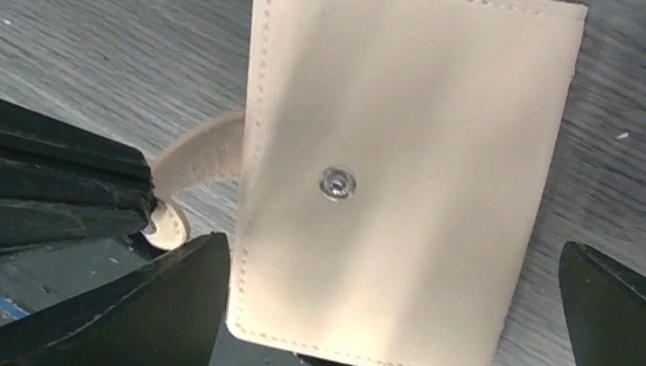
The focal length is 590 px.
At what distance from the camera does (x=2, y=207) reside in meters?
0.109

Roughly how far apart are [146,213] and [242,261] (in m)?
0.038

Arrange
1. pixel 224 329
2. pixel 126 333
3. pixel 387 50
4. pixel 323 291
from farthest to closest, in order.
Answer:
pixel 224 329, pixel 323 291, pixel 387 50, pixel 126 333

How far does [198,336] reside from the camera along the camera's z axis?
0.136 m

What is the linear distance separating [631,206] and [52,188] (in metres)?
0.131

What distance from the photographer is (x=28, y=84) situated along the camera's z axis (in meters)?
0.222

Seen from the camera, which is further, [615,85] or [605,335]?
[615,85]

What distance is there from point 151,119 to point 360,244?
91 mm

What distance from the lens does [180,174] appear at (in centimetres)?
14.3

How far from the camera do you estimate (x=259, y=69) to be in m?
0.143

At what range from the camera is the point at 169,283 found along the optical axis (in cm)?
12.1

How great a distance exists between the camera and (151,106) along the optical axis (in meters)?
0.202

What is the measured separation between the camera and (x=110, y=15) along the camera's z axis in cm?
19.8

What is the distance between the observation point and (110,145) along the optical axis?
0.123m

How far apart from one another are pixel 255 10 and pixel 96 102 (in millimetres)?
95

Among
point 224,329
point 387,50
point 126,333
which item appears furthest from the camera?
point 224,329

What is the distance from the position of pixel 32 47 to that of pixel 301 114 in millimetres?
123

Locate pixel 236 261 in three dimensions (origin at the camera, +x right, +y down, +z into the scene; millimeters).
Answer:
(-22, 21, 161)

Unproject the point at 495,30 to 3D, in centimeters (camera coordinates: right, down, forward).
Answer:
(3.9, -3.4, 12.8)

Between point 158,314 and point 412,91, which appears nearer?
point 158,314

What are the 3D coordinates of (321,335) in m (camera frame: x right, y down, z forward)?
(0.000, 0.041, 0.162)

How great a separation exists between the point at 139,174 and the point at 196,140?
0.081 feet

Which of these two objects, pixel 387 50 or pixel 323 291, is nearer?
pixel 387 50
